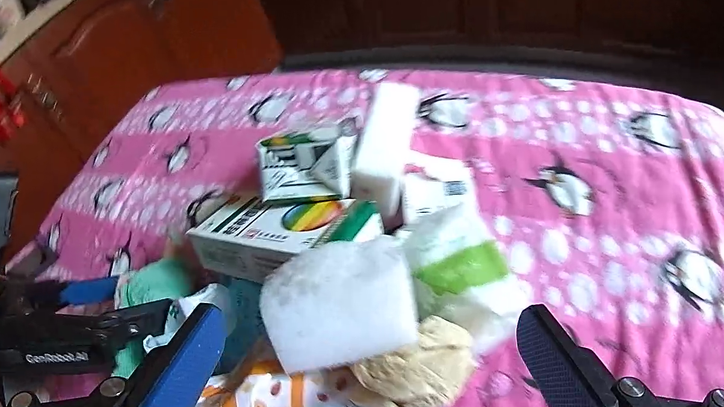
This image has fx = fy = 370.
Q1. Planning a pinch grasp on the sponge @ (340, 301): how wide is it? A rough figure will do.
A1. 58 millimeters

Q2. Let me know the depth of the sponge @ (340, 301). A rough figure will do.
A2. The depth is 134 millimeters.

